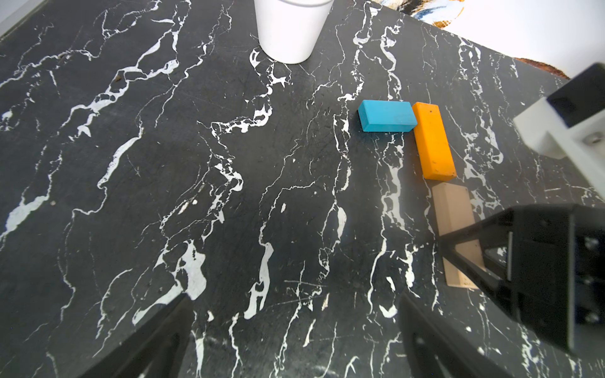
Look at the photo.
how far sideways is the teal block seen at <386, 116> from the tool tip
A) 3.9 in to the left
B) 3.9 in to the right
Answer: B
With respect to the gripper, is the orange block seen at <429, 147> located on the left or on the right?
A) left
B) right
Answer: B
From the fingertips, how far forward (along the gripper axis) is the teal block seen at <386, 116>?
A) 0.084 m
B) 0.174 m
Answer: B
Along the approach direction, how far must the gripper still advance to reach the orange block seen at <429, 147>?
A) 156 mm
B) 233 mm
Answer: A
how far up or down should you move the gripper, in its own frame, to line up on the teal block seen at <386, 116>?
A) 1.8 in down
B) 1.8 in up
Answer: B
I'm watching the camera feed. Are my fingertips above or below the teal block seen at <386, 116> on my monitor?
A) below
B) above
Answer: A
